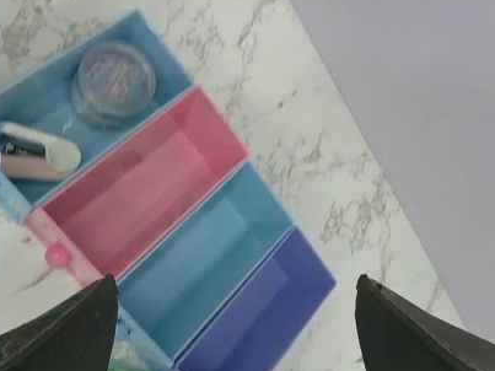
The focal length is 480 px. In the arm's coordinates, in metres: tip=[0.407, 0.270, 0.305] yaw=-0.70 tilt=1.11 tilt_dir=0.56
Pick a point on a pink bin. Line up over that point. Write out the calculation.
Pink bin: pixel (113, 214)
Where the gripper would land: (51, 296)
Error right in the picture: about 0.046 m
Error up in the picture: about 0.070 m
Picture right, in the arm's axes = (cos(yaw), sin(yaw)) = (cos(-0.70), sin(-0.70)) = (0.765, -0.644)
Picture up, in the arm's axes = (-sin(yaw), cos(yaw)) = (0.644, 0.765)
Move = error right * picture right + error up * picture up = 0.046 * (0.765, -0.644) + 0.070 * (0.644, 0.765) = (0.080, 0.024) m
Target = tip + move = (0.407, 0.270) + (0.080, 0.024) = (0.487, 0.294) m
Length of the move = sqrt(0.080^2 + 0.024^2) = 0.084 m
Lined up before moving (within 0.02 m)? 0.084 >= 0.02, so no
